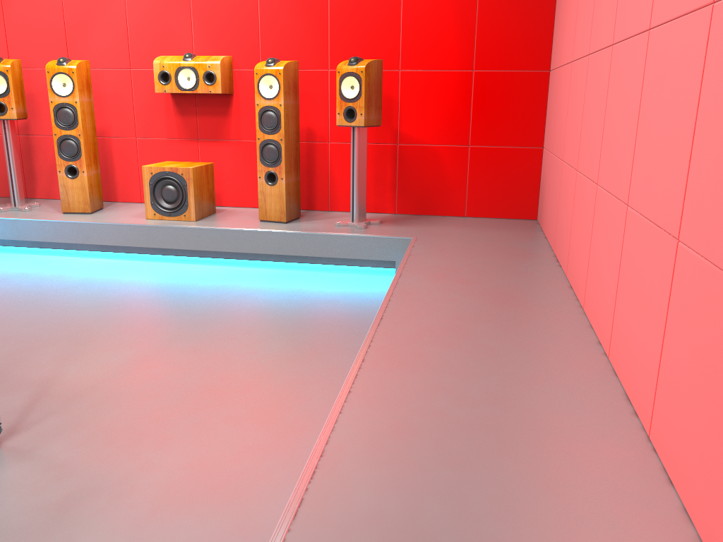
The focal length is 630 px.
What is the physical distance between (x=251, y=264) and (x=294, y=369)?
67.5 inches

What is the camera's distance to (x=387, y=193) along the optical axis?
14.9 ft

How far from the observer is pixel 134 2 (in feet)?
14.8

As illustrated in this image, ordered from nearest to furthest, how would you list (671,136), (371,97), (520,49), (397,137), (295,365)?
(671,136) → (295,365) → (371,97) → (520,49) → (397,137)

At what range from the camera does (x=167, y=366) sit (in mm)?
2531

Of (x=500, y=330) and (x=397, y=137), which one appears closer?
(x=500, y=330)

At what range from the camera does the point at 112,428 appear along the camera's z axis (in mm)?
2052

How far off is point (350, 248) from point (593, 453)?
2.53 metres

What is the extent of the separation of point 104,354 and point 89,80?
2.53 m

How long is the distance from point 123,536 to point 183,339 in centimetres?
133

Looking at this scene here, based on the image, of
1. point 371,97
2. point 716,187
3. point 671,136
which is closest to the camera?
point 716,187

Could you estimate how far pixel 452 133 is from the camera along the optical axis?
4347 mm

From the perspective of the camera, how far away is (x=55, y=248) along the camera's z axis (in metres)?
4.46

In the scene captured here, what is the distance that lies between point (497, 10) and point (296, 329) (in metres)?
2.59

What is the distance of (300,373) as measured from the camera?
8.14ft

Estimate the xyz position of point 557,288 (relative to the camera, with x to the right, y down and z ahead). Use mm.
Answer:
(871, 80, 2782)

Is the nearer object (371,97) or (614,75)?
(614,75)

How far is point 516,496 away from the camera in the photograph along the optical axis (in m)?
1.31

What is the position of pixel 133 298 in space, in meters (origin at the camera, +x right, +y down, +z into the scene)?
(-1.23, 0.15, 3.38)

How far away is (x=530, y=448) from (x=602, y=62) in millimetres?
1609

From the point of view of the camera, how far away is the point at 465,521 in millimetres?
1234

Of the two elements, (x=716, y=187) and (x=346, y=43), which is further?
(x=346, y=43)

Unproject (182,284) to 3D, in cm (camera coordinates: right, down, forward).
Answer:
(-104, 8, 364)
